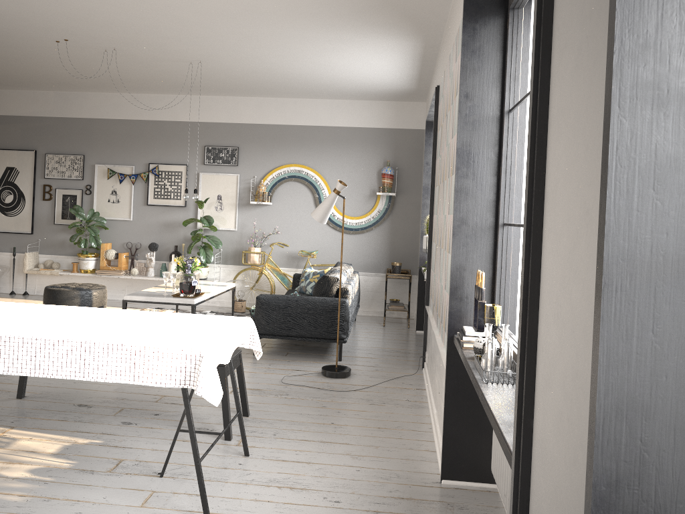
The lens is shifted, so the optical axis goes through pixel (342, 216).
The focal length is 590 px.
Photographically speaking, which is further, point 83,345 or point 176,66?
point 176,66

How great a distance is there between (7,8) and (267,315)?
3.47m

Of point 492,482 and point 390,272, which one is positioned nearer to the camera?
point 492,482

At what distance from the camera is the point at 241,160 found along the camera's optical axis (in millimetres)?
8435

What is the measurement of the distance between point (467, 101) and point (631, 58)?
2.33 meters

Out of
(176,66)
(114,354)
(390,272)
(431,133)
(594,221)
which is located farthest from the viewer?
(390,272)

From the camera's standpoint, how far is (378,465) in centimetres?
334

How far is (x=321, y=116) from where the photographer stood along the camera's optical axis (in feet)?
27.3

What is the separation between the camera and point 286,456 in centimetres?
340

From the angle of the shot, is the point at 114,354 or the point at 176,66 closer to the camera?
the point at 114,354

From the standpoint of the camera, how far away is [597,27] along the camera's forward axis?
1043mm

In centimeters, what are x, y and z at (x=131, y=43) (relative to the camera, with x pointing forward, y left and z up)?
(587, 209, 172)

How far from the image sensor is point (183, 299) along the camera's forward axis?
5.73m

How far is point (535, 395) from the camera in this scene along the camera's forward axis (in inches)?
53.5

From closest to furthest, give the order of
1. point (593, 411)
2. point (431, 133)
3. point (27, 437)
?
1. point (593, 411)
2. point (27, 437)
3. point (431, 133)

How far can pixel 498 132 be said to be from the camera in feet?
10.3

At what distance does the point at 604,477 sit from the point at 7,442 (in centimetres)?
357

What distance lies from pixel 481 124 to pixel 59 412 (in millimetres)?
3269

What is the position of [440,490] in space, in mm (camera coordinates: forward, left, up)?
(3075, -509, -1422)

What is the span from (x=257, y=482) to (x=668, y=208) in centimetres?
277

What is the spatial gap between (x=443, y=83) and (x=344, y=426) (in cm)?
279

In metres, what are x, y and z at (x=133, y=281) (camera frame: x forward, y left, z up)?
(8.58, 3.03, -0.94)

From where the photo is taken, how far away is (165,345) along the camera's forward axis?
2.64m
